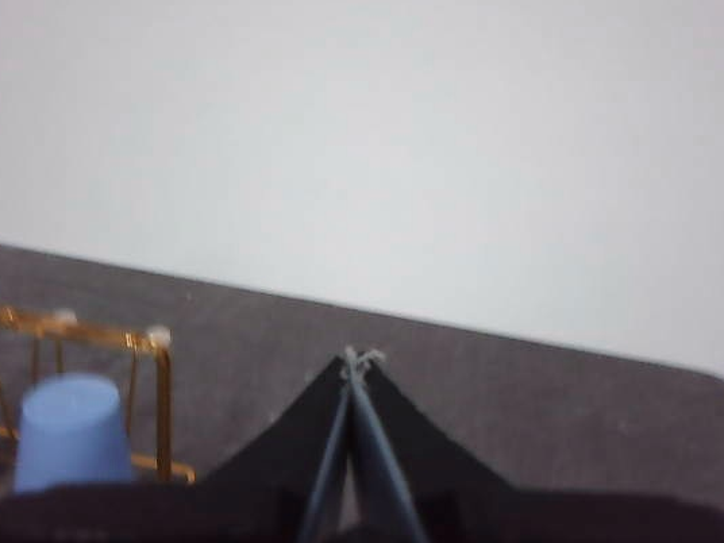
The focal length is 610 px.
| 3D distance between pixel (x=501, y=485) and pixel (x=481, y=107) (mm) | 721 |
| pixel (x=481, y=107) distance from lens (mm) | 750 |
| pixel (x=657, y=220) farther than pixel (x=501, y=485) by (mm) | 697 |
